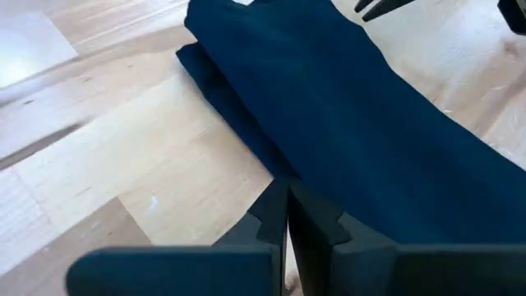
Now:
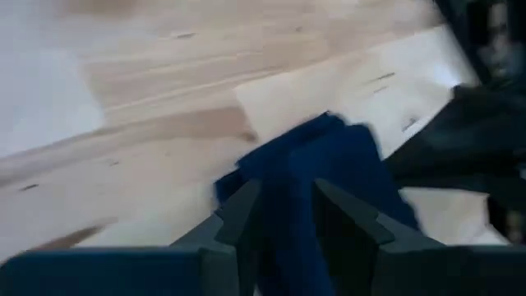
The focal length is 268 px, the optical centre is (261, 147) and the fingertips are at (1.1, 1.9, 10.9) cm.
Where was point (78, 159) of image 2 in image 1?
[60, 79]
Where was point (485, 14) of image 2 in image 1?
out of view
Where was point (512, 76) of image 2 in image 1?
out of view
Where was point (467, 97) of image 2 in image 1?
out of view
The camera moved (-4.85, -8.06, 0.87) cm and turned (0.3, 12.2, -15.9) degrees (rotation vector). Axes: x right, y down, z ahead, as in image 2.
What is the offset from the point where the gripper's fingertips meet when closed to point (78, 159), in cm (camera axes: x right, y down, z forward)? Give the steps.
Match in image 1: (60, 79)
Lens distortion: small
With the camera's turn undone = (60, 79) rotated by (-0.3, -12.2, 15.9) degrees = (-12, -6)
Parallax in y = -6 - 159 = -165 px
Pixels from centre = -6 - 147 = -153 px
Depth = (focal length * move down - pixels from centre * move ahead) / parallax = (268 * (-8.06) - (-153) * 0.87) / (-165) = (-2160.08 - (-133.11)) / (-165) = -2026.97 / (-165) = 12.3 cm
Right of the camera = (x - centre x) * depth / focal length = (78 - 261) * 12.3 / 268 = -8.4 cm
Down from the camera = (y - centre y) * depth / focal length = (159 - 147) * 12.3 / 268 = 0.6 cm
From the fingertips = (right, down, depth) - fingertips = (-8.4, 0.6, 12.3) - (1.1, 1.9, 10.9) = (-9.5, -1.3, 1.4) cm
Is that point where the fingertips would close? no
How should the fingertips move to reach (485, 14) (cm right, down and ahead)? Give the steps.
Match in image 1: out of view, so can't triangulate
Depth by eye ~ 15.4 cm
Right of the camera ~ 13.0 cm
Down from the camera ~ -7.8 cm
From the fingertips = (right, down, depth) - fingertips = (13.0, -7.8, 15.4) - (1.1, 1.9, 10.9) = (11.9, -9.7, 4.5) cm
Is that point where the fingertips would close? no
